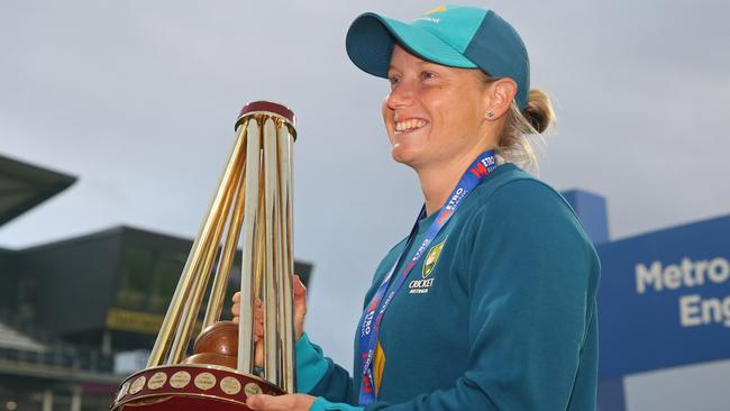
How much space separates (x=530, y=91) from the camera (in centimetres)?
234

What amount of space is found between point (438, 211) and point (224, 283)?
0.50 metres

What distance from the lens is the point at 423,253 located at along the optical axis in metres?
2.04

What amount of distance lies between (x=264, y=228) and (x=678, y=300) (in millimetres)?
12076

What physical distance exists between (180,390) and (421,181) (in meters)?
0.81

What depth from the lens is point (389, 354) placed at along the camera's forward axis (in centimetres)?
193

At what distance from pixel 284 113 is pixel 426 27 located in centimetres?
38

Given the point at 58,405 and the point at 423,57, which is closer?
the point at 423,57

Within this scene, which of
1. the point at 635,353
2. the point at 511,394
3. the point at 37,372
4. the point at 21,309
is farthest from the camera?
the point at 21,309

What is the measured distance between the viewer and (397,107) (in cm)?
219

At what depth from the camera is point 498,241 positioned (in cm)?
177

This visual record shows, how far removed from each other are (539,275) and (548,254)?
0.16ft

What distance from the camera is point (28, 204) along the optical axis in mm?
27734

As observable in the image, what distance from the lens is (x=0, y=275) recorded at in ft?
157

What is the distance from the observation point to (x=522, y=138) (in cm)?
228

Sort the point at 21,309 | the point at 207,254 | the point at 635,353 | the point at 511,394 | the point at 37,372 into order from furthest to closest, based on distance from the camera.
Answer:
the point at 21,309 → the point at 37,372 → the point at 635,353 → the point at 207,254 → the point at 511,394

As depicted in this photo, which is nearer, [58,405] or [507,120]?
[507,120]

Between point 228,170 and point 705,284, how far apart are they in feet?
38.7

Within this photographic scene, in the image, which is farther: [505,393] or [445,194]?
[445,194]

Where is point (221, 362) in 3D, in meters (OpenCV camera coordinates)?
(-0.26, 0.29, 1.81)

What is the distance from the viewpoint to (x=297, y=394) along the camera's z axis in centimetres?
173

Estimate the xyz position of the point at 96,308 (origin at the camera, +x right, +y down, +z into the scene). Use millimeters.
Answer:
(-12218, 4668, 44656)

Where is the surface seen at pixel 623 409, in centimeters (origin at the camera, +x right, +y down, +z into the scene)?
(370, 292, 1406)
